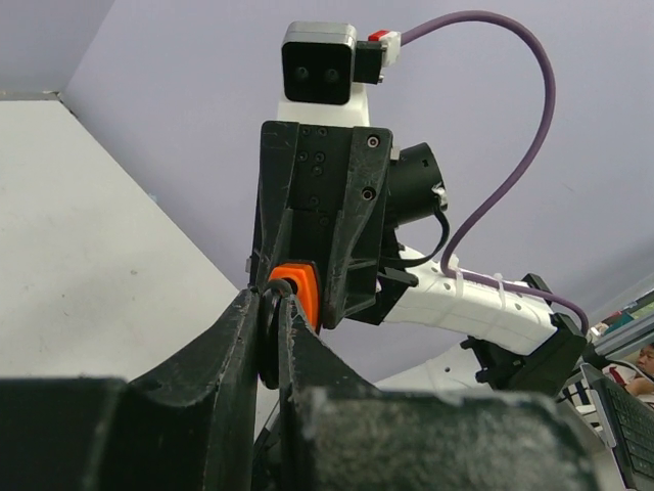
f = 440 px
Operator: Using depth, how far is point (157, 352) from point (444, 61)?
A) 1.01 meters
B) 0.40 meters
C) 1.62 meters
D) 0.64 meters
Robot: D) 0.64 meters
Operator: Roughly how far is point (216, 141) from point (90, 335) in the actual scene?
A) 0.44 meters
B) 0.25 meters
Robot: A) 0.44 meters
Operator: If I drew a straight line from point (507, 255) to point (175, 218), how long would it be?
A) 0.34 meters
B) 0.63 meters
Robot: B) 0.63 meters
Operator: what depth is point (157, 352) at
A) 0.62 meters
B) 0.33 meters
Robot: A) 0.62 meters
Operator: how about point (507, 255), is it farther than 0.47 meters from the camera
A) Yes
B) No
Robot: A) Yes
